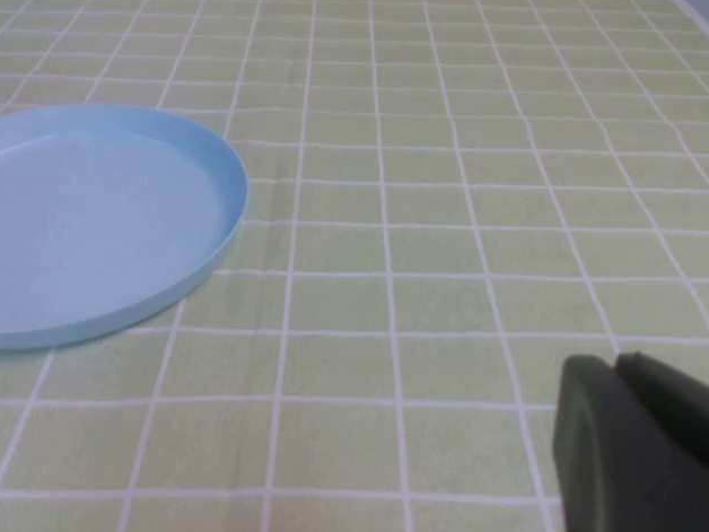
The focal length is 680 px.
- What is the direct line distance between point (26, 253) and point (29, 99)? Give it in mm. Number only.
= 160
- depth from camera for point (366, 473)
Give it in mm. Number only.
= 258
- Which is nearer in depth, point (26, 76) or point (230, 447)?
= point (230, 447)
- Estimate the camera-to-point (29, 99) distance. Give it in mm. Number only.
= 452
